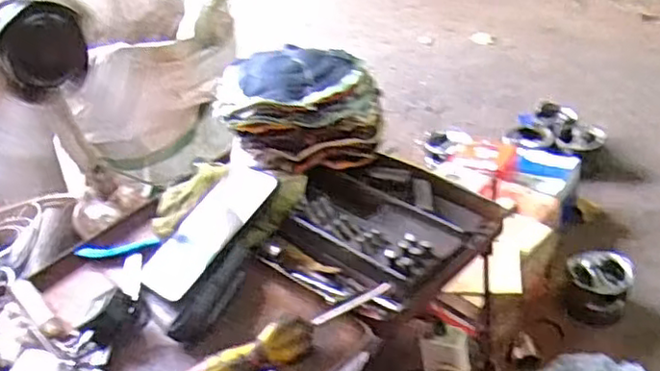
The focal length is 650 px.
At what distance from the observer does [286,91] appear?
710 millimetres

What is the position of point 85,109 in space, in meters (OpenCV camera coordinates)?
(-0.341, -0.106, 0.902)

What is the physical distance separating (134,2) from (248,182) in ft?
1.696

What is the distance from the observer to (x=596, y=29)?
189.3 centimetres

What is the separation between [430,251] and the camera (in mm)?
612

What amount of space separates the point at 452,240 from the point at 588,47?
4.607 ft

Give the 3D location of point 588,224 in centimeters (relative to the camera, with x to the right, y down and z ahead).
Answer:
(49.0, 7.4, 123.1)

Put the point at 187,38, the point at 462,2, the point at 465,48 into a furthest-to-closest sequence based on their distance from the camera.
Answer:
the point at 462,2 > the point at 465,48 > the point at 187,38

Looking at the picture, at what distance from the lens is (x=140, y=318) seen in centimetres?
63.5

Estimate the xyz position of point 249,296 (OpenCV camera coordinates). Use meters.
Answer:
(-0.079, 0.110, 0.641)

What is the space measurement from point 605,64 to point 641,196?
574 mm

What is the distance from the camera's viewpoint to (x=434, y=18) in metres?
2.147

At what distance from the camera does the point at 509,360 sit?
962 millimetres

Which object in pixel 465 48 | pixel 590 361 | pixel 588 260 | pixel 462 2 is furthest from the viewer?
pixel 462 2

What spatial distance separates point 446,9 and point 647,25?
0.628m

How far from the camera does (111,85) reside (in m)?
0.710

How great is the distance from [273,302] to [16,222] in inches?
18.94

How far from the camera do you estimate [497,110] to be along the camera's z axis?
1.610m

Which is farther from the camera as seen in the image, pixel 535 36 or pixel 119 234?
pixel 535 36

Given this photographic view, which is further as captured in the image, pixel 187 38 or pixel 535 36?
pixel 535 36

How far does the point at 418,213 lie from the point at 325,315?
168mm

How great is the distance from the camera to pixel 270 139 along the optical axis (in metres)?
0.743

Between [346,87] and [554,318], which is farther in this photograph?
[554,318]
